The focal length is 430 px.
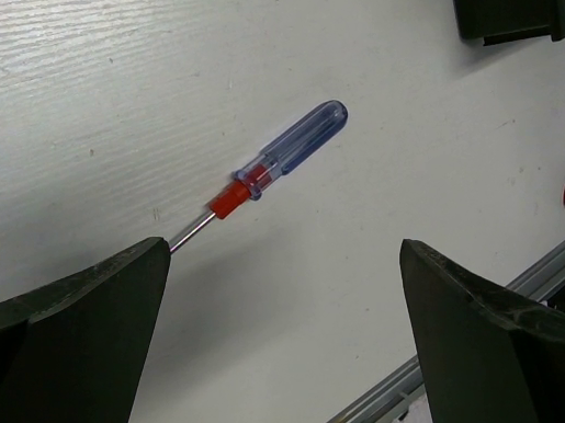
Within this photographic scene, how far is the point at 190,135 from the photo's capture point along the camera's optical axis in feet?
0.774

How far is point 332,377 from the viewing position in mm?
322

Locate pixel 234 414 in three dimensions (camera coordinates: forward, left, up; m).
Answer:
(0.285, 0.031, -0.133)

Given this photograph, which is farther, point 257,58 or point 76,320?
point 257,58

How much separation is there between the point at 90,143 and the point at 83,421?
149 millimetres

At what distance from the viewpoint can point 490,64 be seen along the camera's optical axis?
34.2cm

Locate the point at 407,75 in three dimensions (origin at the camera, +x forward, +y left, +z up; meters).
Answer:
(0.302, -0.089, 0.098)

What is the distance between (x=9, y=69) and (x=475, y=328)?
0.691 ft

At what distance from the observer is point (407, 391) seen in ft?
1.217

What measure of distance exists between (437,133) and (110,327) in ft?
0.936

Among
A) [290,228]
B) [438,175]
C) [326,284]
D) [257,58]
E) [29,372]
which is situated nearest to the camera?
[29,372]

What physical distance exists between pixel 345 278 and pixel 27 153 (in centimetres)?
20.9

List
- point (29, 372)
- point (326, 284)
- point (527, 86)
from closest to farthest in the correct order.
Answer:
point (29, 372), point (326, 284), point (527, 86)

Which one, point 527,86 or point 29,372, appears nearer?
point 29,372

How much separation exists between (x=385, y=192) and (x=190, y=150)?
14.8 centimetres

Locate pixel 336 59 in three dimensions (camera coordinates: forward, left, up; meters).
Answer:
(0.271, -0.034, 0.097)

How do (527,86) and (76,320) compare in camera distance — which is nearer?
(76,320)

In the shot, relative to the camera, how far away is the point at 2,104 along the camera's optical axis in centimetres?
19.3

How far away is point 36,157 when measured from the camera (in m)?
0.203

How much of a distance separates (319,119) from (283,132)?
0.076 ft

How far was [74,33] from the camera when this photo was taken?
0.201 meters

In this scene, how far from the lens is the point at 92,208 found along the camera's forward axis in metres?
0.219

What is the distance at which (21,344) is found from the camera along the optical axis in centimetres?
7.6
